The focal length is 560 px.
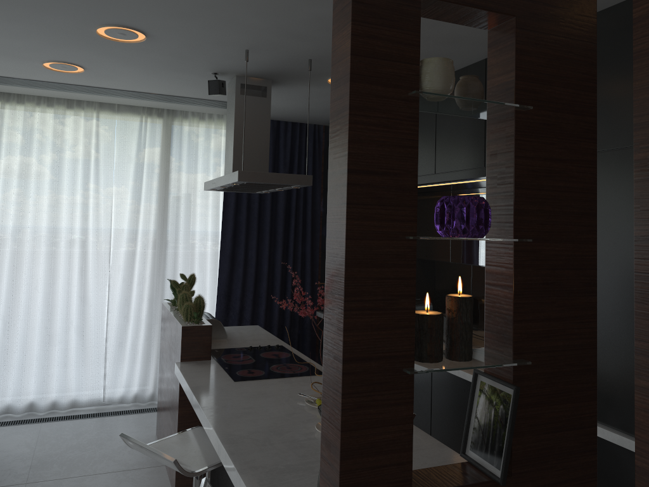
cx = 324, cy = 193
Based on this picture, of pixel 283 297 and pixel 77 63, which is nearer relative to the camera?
pixel 77 63

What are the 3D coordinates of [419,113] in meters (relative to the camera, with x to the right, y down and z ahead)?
(0.65, -0.54, 3.82)

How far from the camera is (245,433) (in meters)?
2.15

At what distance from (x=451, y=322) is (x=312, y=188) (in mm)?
4165

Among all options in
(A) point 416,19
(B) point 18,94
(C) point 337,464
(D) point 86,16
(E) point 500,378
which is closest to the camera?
(C) point 337,464

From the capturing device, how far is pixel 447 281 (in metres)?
4.58

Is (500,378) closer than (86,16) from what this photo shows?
Yes

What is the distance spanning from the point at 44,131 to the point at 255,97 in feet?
6.66

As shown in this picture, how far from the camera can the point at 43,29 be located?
2938mm

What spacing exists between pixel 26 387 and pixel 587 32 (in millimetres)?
4712

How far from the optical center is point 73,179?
15.3 ft

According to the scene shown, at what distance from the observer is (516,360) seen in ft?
4.42

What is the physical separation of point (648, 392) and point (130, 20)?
9.02 feet

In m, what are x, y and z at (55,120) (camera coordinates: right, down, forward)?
(-2.21, -0.60, 4.61)

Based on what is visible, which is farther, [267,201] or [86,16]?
[267,201]

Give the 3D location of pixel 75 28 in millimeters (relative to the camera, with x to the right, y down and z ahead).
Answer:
(-1290, -857, 2904)

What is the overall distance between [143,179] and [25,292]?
1.30 meters

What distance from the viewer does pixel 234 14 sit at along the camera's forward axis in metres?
2.66

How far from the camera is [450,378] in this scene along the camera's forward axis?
11.0 ft

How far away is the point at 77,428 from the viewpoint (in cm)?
419

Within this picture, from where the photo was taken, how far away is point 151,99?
451 centimetres

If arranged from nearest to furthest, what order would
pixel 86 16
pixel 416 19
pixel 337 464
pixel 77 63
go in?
pixel 337 464, pixel 416 19, pixel 86 16, pixel 77 63

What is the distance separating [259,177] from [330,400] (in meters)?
2.04
